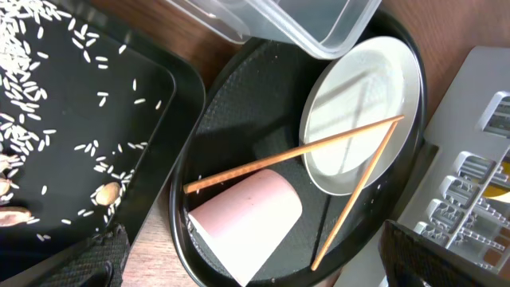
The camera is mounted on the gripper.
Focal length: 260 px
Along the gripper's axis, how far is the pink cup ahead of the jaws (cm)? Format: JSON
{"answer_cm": 8.5}
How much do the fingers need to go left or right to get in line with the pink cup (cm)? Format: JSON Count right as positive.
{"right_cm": -0.9}
